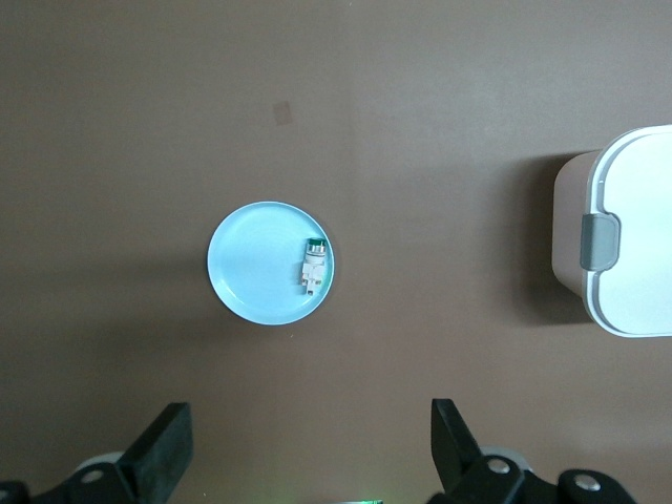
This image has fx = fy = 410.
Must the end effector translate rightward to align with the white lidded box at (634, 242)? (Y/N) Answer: Y
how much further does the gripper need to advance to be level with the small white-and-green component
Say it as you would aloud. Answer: sixteen inches
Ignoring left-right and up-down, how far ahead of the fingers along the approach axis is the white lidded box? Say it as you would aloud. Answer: eleven inches
